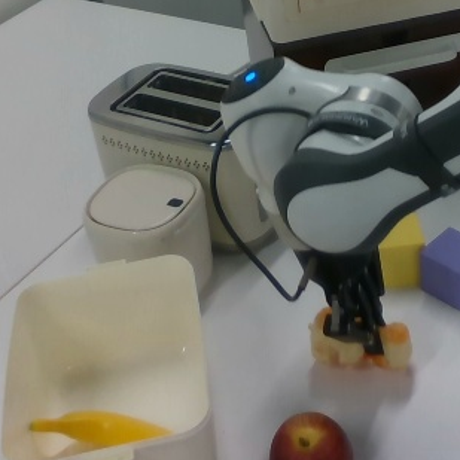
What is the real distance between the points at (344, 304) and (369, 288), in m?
0.06
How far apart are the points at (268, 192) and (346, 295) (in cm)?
14.4
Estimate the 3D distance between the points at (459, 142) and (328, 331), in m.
0.33
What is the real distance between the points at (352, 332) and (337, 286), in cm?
4.9
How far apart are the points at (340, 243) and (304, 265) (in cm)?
18.8
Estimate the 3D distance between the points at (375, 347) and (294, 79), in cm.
33.5
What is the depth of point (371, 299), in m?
0.96
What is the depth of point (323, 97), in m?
0.79
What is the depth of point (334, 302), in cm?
90.9
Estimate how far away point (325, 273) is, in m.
0.89
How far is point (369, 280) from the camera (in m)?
0.94
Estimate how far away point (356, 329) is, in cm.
91.1
